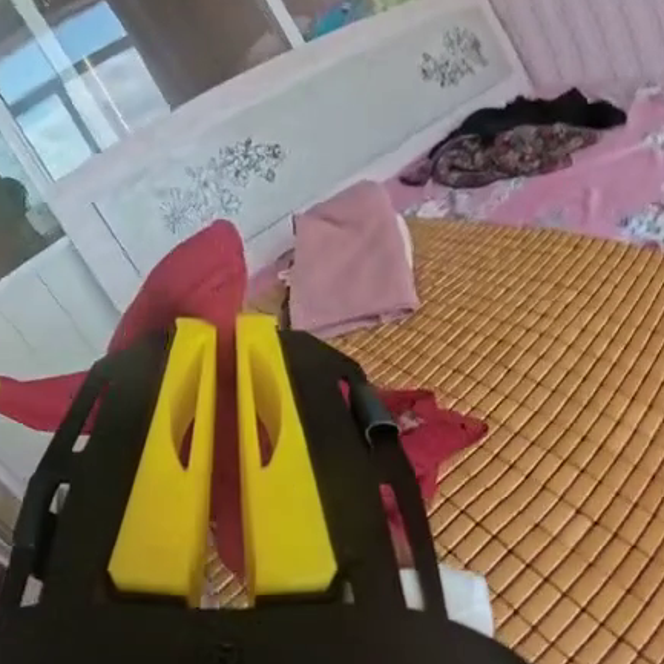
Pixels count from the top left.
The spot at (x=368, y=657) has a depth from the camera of 0.047 m.
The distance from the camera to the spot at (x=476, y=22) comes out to 1.464 m.
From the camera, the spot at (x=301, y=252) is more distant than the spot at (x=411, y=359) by 0.200 m.
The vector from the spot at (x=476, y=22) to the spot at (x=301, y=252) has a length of 1.398 m.
